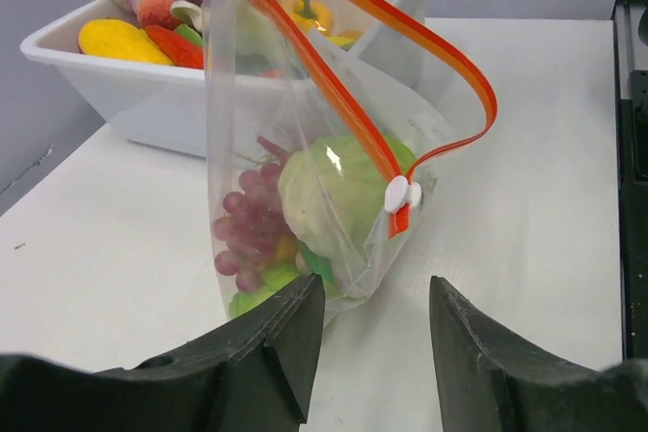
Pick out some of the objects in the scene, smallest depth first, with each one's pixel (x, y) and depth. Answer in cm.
1. red toy pepper: [183, 53]; 43.5 cm
2. yellow toy vegetable: [109, 38]; 44.7 cm
3. white plastic bin: [157, 105]; 45.4 cm

